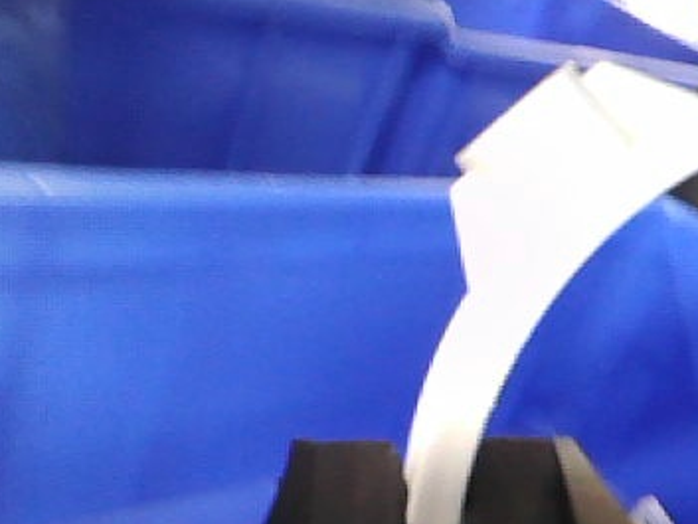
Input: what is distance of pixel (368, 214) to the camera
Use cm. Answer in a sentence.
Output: Pixel (368, 214) lies at roughly 38.9 cm from the camera.
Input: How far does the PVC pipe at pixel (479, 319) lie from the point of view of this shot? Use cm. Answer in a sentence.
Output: The camera is separated from the PVC pipe at pixel (479, 319) by 11.1 cm.
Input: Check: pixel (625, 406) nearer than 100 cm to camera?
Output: Yes.
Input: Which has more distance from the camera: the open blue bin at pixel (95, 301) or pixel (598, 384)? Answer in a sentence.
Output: For pixel (598, 384) versus the open blue bin at pixel (95, 301), the deeper object is pixel (598, 384).
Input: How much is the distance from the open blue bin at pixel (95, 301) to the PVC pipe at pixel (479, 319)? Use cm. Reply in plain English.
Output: Straight-line distance, the open blue bin at pixel (95, 301) to the PVC pipe at pixel (479, 319): 25.1 cm.
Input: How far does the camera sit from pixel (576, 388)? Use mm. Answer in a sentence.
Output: The camera is separated from pixel (576, 388) by 528 mm.
